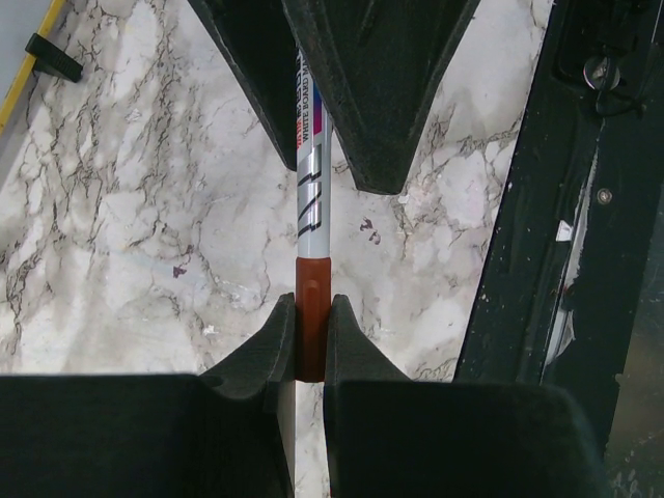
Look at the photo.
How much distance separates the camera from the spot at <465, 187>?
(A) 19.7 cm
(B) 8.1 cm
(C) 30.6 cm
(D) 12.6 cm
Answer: C
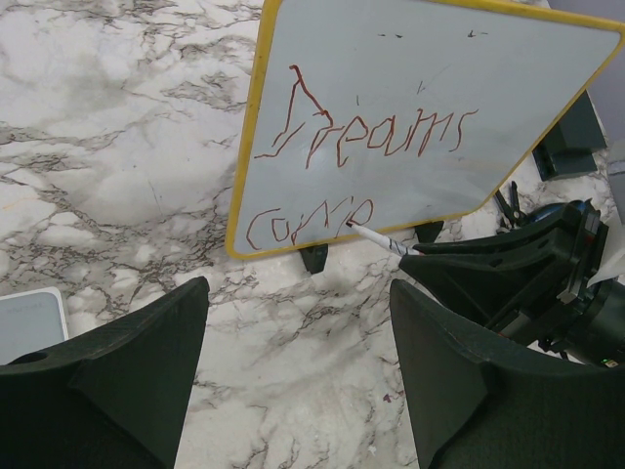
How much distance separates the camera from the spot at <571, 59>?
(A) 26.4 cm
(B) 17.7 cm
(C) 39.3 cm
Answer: A
